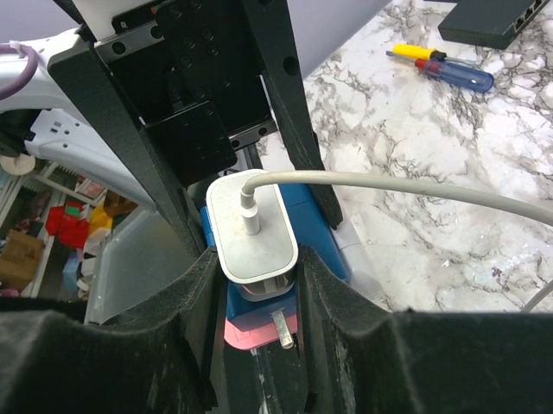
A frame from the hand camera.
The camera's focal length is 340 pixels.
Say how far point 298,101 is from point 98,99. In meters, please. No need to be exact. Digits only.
0.09
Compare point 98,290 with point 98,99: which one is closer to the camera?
point 98,99
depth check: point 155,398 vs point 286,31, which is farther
point 286,31
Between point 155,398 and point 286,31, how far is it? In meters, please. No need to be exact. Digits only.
0.16
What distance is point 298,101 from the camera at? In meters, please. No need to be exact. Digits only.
0.17
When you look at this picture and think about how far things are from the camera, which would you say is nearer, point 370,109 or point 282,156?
point 370,109
